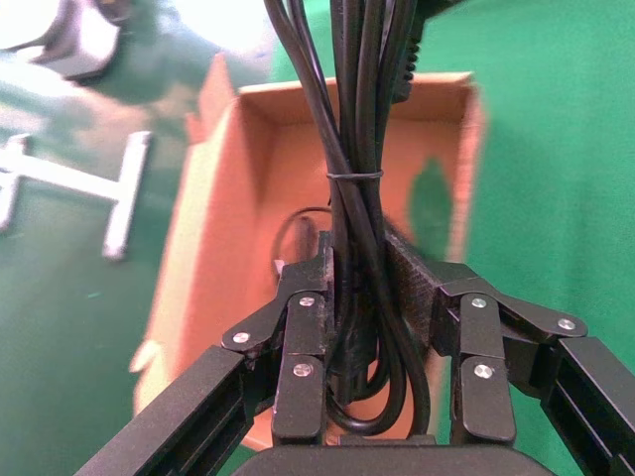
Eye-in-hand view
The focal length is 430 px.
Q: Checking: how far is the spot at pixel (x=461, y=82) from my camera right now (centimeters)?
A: 25.8 centimeters
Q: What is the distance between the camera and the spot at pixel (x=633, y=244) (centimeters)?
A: 24.0 centimeters
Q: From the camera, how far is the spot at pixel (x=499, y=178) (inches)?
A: 11.2 inches
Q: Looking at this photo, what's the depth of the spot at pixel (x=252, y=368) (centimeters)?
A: 10.3 centimeters
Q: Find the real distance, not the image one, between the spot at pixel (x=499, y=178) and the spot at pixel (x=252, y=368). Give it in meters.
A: 0.238 meters
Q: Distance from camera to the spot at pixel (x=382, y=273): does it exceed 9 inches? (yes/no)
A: no
